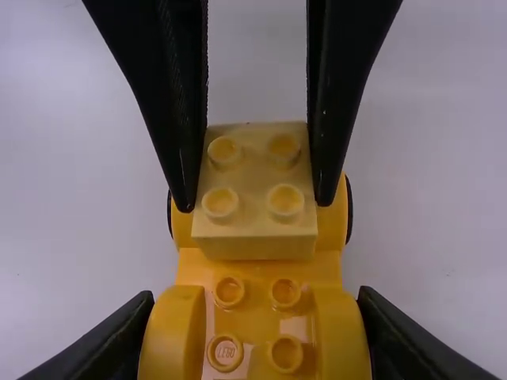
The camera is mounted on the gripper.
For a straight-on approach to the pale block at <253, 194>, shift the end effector 1 mm left and 34 mm up.
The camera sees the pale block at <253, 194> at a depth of 89 mm.
